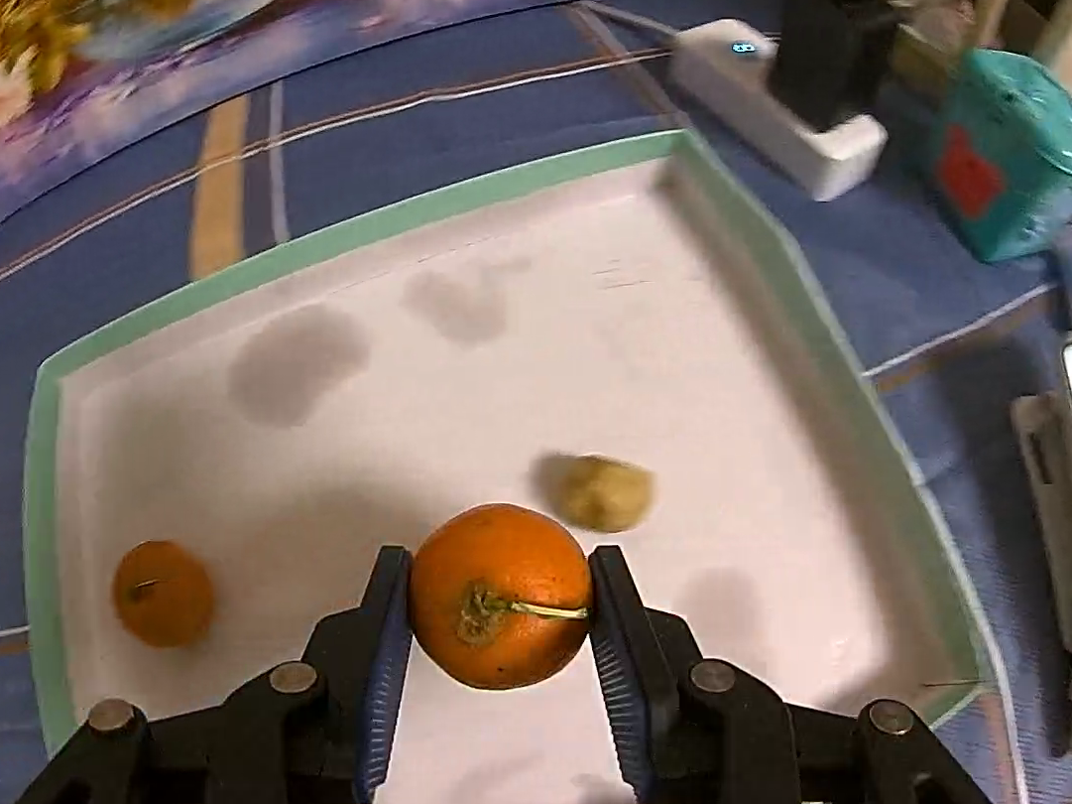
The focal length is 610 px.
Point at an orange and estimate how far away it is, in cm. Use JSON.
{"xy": [503, 597], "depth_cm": 9.7}
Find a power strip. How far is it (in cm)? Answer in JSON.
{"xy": [775, 115], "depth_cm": 23.8}
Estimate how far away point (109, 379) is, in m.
0.230
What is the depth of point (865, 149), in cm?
22.6
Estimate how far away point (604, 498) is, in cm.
17.0
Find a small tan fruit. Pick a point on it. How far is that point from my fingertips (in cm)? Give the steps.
Where the fingertips would meet: at (498, 573), depth ≈ 12.9 cm
Small tan fruit: at (602, 492), depth ≈ 17.0 cm
Forward = object depth − fingertip depth = 17.0 − 12.9 = 4.1 cm
Right of the fingertips ≈ 3.0 cm
Down from the fingertips ≈ -1.2 cm
Straight-line distance = √(forward² + right² + down²) = √(4.1² + 3.0² + (-1.2)²) = 5.2 cm
